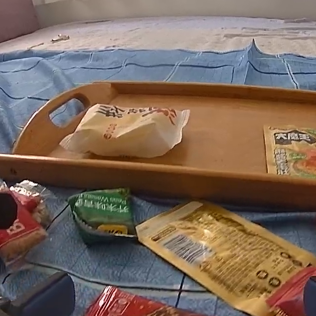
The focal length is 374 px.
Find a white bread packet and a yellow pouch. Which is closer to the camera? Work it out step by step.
White bread packet: at (130, 131), depth ~ 31.6 cm
Yellow pouch: at (218, 253), depth ~ 22.3 cm
Comparison: 22.3 < 31.6
Answer: yellow pouch
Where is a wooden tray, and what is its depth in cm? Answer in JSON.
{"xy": [198, 180], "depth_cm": 27.4}
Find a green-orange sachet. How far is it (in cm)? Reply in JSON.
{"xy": [300, 150], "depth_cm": 32.9}
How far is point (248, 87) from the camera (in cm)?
47.8
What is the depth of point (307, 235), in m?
0.24
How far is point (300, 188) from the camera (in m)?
0.26
